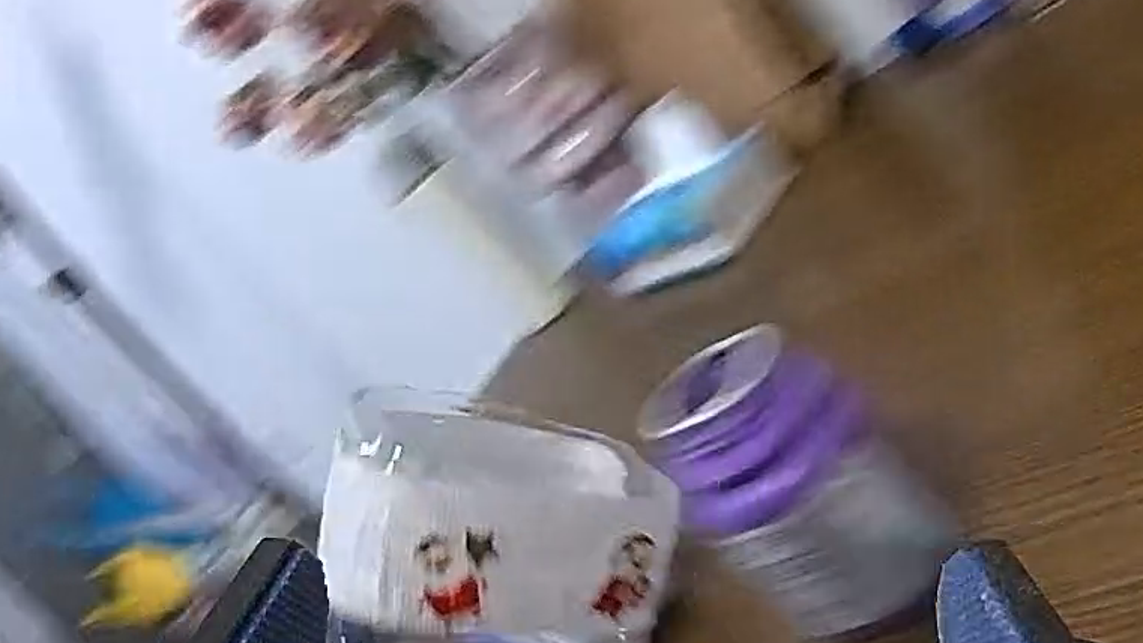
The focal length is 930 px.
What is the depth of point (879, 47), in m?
0.774
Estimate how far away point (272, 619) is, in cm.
9.6
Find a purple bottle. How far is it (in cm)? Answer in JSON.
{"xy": [808, 505], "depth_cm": 26.3}
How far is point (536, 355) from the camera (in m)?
0.855
